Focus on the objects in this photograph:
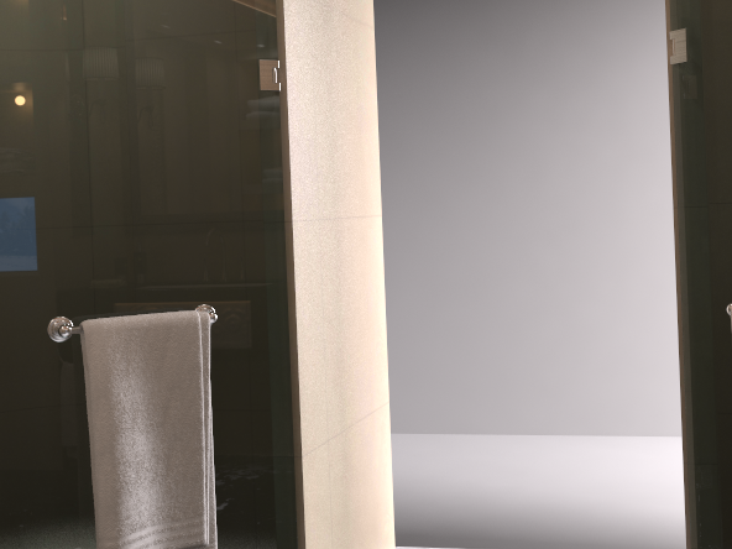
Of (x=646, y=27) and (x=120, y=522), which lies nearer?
(x=120, y=522)

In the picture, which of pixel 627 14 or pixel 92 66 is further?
pixel 92 66

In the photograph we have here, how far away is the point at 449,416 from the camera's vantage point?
226 inches

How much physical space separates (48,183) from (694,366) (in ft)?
11.5

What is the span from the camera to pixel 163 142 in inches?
245

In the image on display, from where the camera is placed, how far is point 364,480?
350cm

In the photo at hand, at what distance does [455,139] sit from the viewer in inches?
221

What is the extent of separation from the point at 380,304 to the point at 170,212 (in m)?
2.77

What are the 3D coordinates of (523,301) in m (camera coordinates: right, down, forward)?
(0.80, 0.14, 5.57)

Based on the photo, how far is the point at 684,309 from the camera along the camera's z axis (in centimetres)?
545

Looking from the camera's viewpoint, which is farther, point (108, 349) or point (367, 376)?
point (367, 376)

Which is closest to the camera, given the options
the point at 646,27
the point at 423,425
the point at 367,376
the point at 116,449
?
the point at 116,449

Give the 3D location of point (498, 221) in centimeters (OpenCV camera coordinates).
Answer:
(68, -27, 558)

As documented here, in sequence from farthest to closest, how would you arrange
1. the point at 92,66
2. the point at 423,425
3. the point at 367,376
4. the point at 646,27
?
the point at 92,66
the point at 423,425
the point at 646,27
the point at 367,376

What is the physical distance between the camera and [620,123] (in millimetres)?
5348

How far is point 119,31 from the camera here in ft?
20.6

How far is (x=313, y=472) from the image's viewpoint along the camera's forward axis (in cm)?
309

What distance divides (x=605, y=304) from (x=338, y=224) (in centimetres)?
251

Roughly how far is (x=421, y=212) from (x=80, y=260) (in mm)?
1854

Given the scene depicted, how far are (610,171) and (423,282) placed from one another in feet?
3.69

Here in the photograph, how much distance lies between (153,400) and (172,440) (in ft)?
0.38

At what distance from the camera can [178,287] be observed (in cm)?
613

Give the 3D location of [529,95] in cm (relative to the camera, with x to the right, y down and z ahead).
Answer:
(83, -91, 548)
